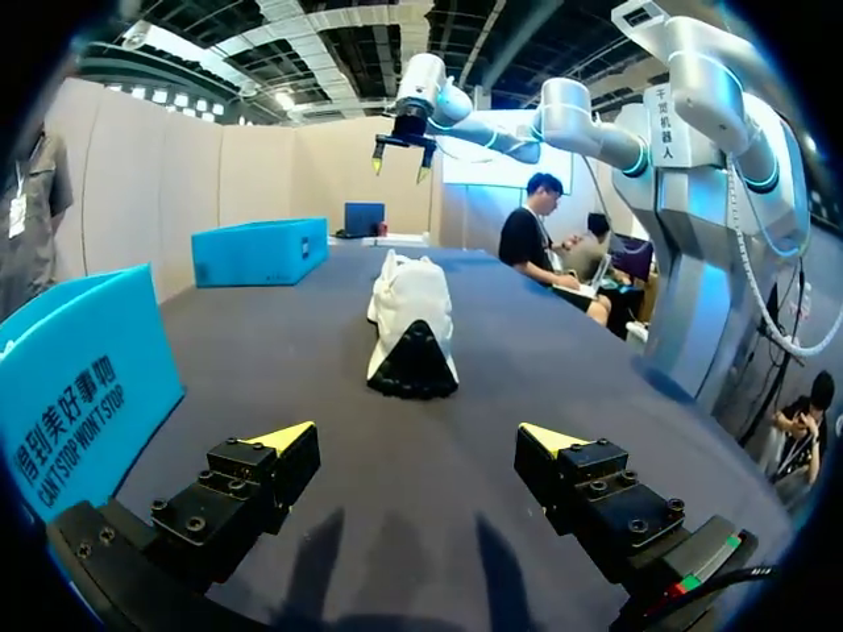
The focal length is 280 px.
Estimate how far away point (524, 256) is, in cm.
146.2
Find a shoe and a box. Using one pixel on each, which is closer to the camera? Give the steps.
Shoe: at (411, 365), depth ≈ 24.8 cm
Box: at (258, 253), depth ≈ 54.7 cm
Compare the depths: 24.8 < 54.7
Answer: shoe
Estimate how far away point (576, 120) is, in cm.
41.0
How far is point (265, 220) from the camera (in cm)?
239.6
